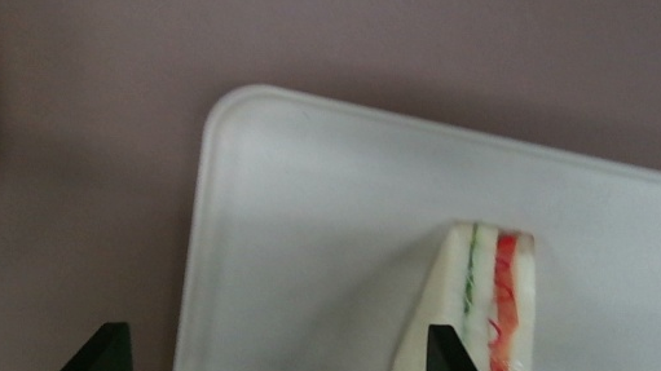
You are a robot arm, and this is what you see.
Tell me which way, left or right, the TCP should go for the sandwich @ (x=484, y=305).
right

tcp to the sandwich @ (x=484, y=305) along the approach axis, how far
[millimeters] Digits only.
101

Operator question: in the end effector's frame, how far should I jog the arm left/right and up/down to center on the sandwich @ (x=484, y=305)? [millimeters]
101 right, 38 down

